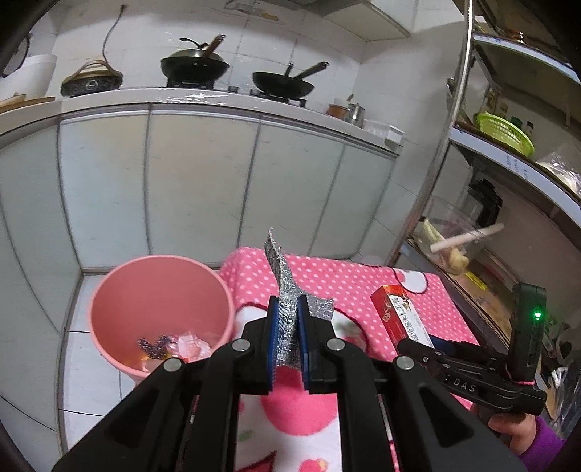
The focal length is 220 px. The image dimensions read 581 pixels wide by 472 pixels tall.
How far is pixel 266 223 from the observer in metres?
0.976

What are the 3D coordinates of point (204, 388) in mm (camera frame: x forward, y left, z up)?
(51, 24, -41)

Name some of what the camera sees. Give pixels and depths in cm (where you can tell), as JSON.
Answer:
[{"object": "bin", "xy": [160, 291], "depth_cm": 35.5}, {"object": "silver scourer", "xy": [287, 291]}]

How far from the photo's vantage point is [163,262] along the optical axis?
0.342 meters

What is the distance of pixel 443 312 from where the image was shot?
16.21 inches

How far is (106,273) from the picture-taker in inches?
29.83

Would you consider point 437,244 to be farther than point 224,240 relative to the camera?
No

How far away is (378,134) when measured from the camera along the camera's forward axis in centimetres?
96.8

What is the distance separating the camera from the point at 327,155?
2.924 ft

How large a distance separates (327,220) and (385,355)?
87.2 cm

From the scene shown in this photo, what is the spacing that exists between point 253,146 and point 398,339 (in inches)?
29.79

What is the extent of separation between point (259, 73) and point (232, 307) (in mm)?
1002

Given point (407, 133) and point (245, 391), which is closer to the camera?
point (245, 391)

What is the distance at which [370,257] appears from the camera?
129.7 centimetres

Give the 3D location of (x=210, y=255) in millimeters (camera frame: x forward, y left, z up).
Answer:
(952, 348, -39)

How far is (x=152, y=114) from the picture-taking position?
1.738 feet

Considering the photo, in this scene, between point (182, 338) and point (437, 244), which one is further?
point (437, 244)

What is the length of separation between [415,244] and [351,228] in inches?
24.89
